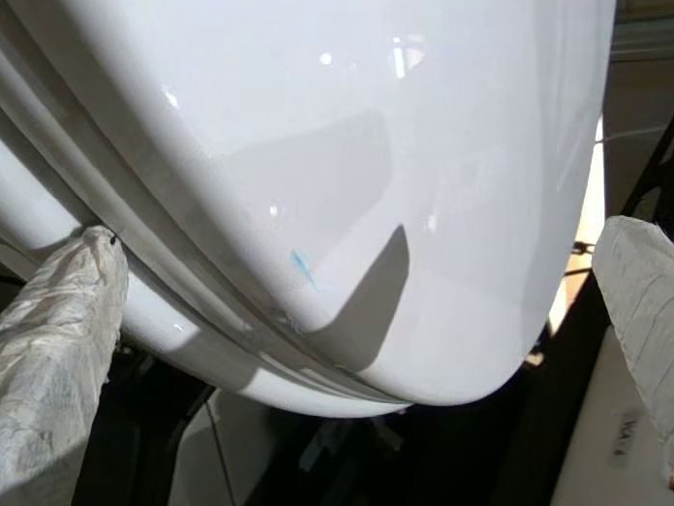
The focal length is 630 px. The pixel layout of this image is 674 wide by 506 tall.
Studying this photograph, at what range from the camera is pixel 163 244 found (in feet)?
0.41

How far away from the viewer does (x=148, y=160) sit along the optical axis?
10.8 cm

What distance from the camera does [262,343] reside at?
0.16 m

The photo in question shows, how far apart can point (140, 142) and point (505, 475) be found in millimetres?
368

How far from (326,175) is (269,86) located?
1.05 inches

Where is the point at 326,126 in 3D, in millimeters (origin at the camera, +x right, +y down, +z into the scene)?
(-3, -27, 138)

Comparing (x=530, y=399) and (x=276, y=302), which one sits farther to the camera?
(x=530, y=399)

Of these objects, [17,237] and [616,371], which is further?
[616,371]

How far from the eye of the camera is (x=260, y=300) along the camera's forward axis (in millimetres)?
139

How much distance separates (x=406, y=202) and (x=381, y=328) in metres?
0.04

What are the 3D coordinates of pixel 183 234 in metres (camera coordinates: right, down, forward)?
(-0.031, -0.004, 0.125)

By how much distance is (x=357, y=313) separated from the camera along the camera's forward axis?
15.7 cm

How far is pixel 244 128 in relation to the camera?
0.12 meters

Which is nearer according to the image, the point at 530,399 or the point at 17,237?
the point at 17,237

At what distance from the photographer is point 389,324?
0.17 m

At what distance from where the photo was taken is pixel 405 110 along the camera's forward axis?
0.17 metres

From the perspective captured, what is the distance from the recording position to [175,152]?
0.11 metres

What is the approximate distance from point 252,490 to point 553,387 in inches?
8.91

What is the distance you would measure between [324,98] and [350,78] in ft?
0.04

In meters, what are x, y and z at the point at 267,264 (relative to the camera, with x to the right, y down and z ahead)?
(-0.015, 0.002, 0.128)

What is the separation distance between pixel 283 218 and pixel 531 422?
0.35 metres
